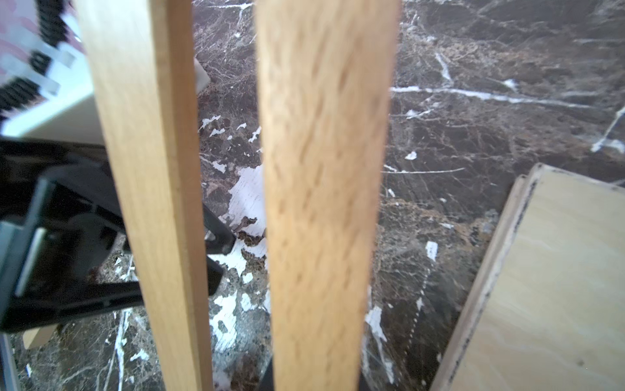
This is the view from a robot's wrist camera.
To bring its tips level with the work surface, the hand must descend 6.1 centimeters.
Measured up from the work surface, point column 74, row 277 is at 9.9 centimeters.
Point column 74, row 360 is 0.0 centimeters above the work surface.
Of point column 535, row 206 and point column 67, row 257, point column 535, row 206 is lower.
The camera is 16.4 centimeters above the work surface.
